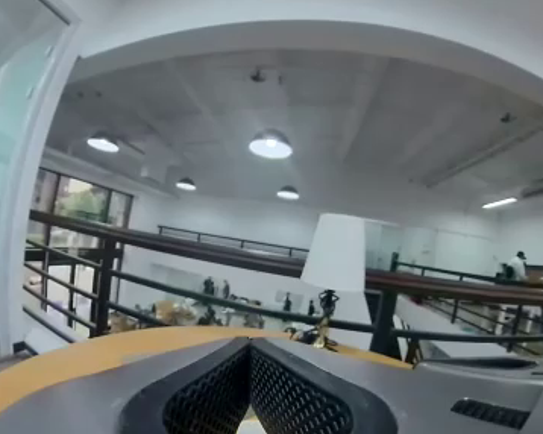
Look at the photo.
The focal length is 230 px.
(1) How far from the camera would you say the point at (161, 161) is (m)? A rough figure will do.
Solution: 4.4 meters
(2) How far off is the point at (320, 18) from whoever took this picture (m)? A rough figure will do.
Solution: 0.9 meters
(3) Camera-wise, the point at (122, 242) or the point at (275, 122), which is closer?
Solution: the point at (122, 242)
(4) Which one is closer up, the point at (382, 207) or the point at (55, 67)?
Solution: the point at (55, 67)
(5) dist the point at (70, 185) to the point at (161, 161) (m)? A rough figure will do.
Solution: 2.2 meters
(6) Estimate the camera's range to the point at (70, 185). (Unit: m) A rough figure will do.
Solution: 3.9 meters
